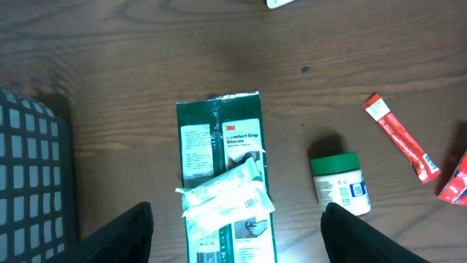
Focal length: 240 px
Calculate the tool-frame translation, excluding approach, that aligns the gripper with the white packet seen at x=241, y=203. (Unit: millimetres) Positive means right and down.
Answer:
[+9, +173]
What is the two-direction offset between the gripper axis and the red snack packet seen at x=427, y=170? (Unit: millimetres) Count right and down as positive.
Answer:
[+299, +143]
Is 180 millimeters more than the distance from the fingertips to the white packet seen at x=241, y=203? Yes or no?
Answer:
No.
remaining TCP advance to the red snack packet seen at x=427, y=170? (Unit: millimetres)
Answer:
232
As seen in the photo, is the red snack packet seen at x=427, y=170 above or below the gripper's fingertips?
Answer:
Above.
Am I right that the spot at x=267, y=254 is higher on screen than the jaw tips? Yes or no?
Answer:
No.
